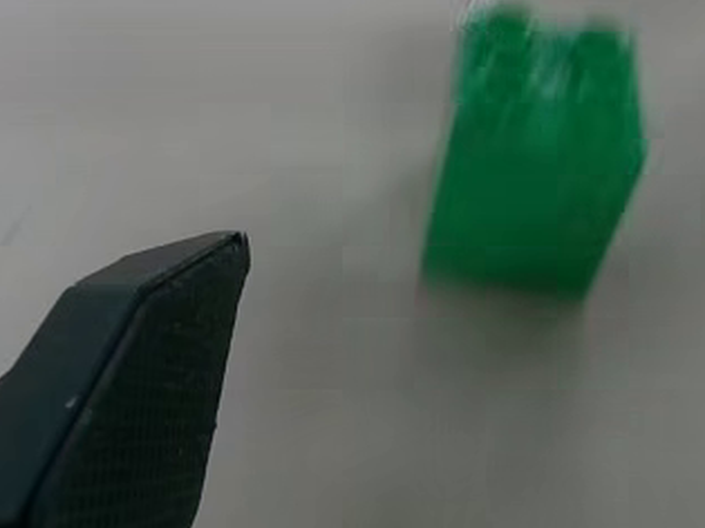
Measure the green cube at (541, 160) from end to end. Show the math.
Real size ≈ 4.8 cm
Endpoints: (520, 286), (564, 28)
Size in the image = √((564 - 520)² + (286 - 28)²) = 262 px
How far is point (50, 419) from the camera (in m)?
0.062
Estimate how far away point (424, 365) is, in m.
0.153
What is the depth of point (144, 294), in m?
0.075
